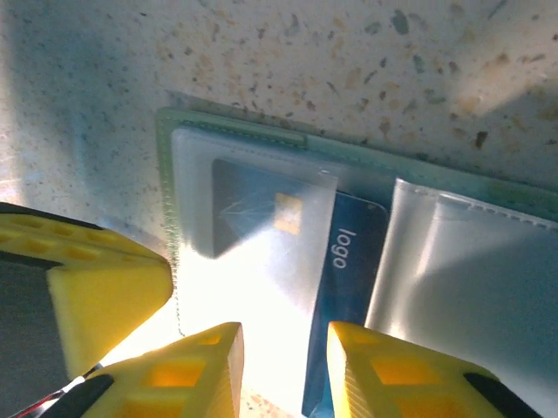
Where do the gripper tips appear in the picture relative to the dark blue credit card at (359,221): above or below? below
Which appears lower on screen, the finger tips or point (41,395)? point (41,395)
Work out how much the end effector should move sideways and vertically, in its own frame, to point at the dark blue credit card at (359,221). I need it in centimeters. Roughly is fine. right: 2 centimeters and up: 3 centimeters
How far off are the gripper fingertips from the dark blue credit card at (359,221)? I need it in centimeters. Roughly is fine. 4 centimeters
